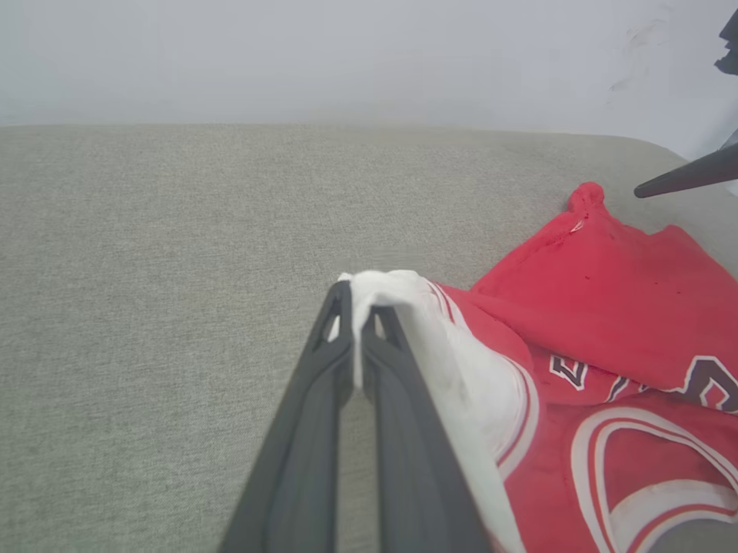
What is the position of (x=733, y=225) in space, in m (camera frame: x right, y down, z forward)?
(0.455, -0.063, 0.441)

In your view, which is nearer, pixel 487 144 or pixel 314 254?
pixel 314 254

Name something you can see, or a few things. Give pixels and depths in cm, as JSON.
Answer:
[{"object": "pale wall", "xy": [265, 53], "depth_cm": 52.1}]

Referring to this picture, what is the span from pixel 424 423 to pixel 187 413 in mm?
175

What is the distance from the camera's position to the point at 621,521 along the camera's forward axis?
0.635ft

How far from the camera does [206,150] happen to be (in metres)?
0.36

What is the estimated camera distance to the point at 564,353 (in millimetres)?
234

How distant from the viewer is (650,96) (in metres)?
0.76

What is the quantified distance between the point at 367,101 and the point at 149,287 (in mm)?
500

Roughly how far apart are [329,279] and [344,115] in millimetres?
451

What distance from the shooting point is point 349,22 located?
1.702ft

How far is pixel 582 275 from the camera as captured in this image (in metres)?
0.30

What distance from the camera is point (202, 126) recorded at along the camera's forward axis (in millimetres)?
398

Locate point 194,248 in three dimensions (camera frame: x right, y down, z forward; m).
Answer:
(-0.124, -0.020, 0.265)

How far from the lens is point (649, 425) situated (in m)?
0.23

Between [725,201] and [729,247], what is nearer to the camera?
[729,247]

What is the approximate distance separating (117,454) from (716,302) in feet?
1.38

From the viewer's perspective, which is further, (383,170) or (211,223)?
(383,170)
